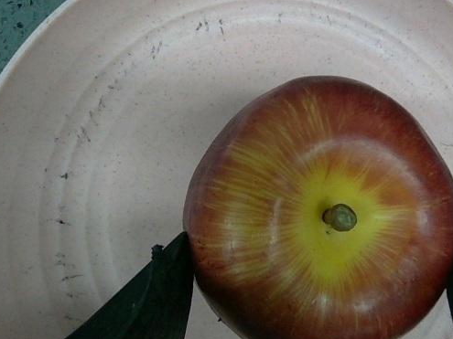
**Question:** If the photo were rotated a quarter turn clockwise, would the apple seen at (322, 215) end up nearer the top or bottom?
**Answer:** Bottom.

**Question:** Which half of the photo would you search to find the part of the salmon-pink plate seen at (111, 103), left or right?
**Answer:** Left.

